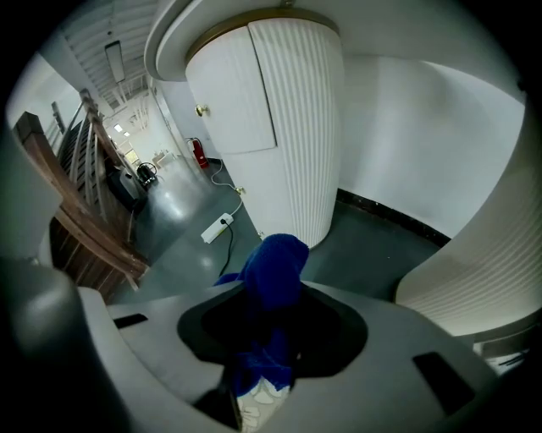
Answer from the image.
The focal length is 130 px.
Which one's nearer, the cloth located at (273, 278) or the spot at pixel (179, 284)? cloth located at (273, 278)
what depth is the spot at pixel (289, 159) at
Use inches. 10.0
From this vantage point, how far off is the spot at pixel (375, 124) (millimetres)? 360
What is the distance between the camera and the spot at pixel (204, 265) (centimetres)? 65.6
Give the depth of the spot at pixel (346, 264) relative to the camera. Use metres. 0.508
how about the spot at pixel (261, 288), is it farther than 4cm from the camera yes
